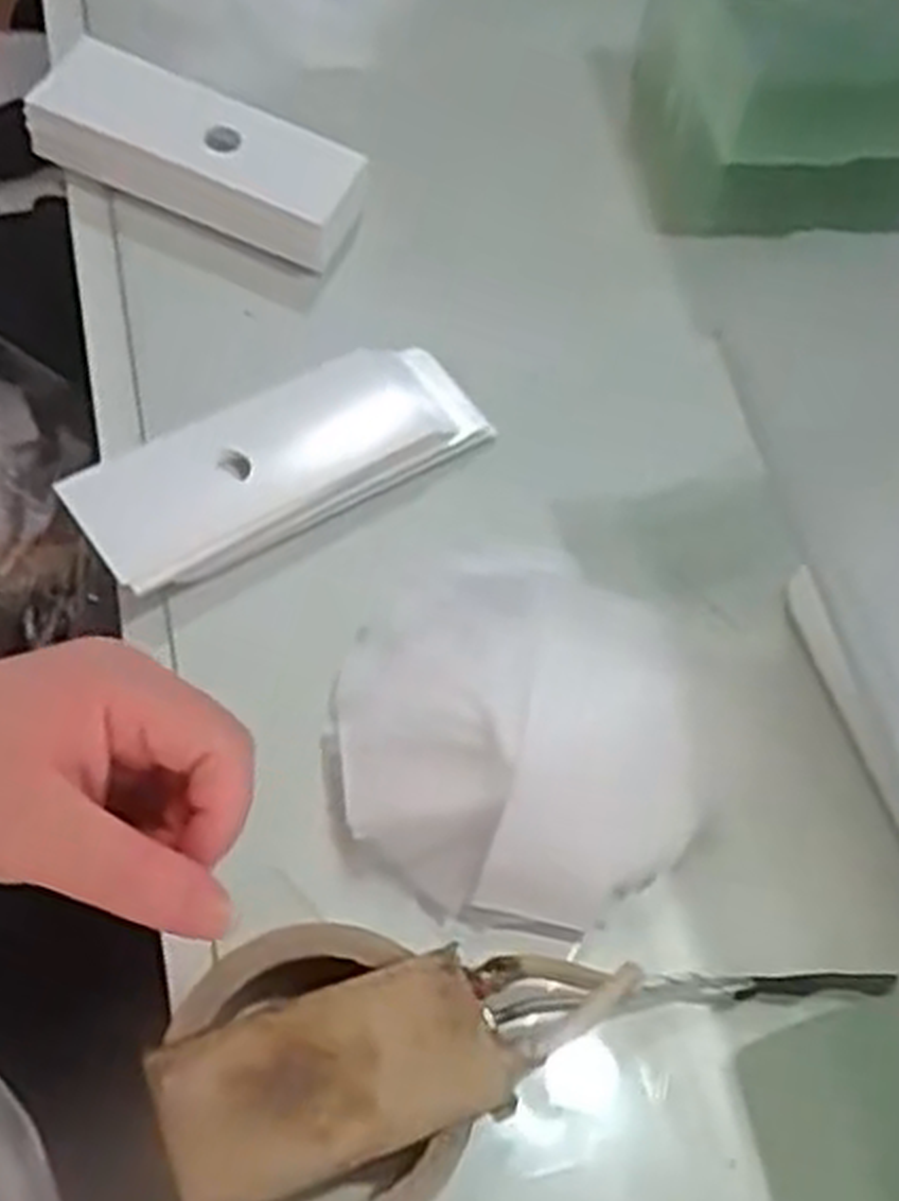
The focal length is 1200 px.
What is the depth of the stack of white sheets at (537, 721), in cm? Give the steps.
Edge pixels: (515, 552), (515, 928)
Actual size ≈ 13.8 cm
Size in the image = 928 - 552 = 376 px
Distance from the camera = focal length × actual size / size in the image = 1200 × 13.8 / 376 = 44.0 cm
